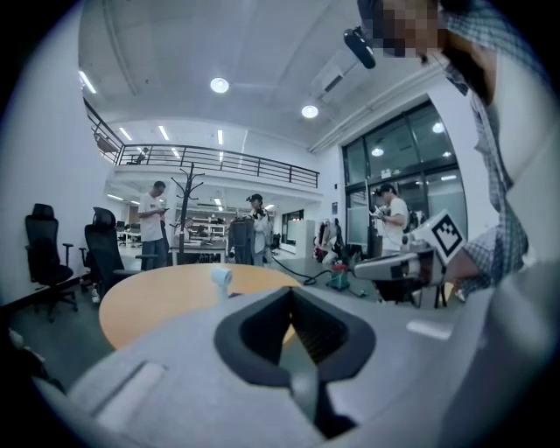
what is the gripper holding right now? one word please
nothing
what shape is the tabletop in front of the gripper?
round
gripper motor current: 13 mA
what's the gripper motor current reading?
13 mA
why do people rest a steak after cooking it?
so the juices stay in the meat
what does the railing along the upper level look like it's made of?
it looks like it's made of dark metal.
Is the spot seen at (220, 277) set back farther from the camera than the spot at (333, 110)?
nope
